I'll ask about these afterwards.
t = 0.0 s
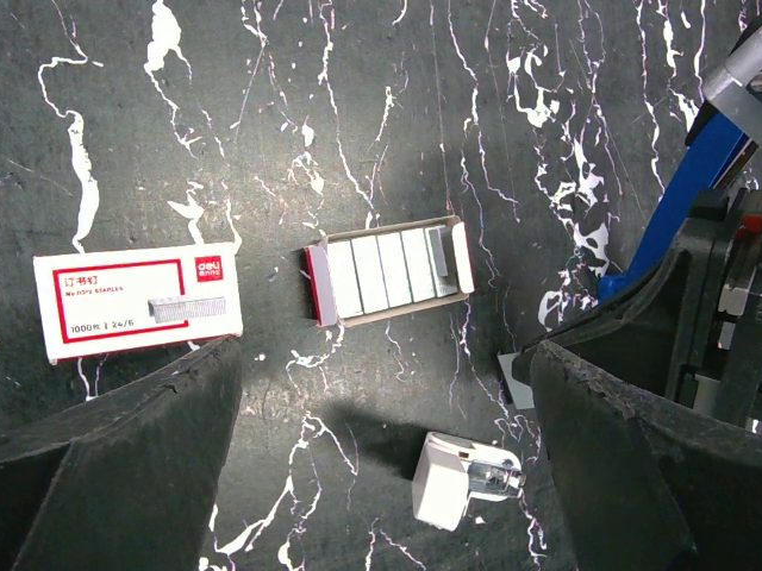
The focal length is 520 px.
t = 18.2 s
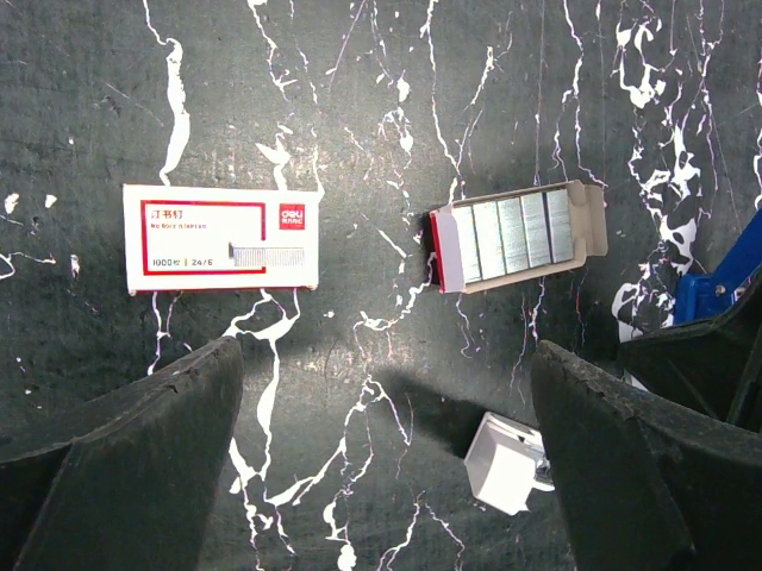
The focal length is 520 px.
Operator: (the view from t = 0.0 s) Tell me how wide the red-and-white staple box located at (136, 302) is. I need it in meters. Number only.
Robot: 0.037
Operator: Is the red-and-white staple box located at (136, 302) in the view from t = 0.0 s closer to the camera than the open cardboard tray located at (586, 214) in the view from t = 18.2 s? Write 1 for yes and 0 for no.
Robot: 1
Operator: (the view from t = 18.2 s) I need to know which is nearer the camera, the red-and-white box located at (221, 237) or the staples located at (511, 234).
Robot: red-and-white box
